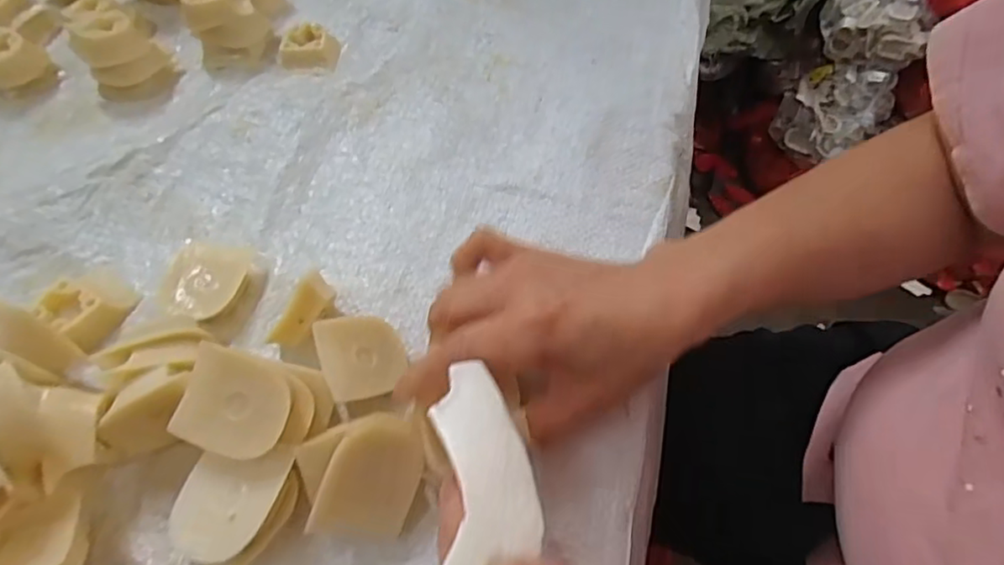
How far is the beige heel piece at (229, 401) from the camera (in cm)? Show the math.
Edges: (254, 354), (215, 454)
True size ≈ 4.4 cm
Size in pixels = √((254 - 215)² + (454 - 354)²) = 107 px
Focal length ≈ 610 px
Depth = focal length × true size / size in pixels = 610 × 4.4 / 107 = 25.1 cm
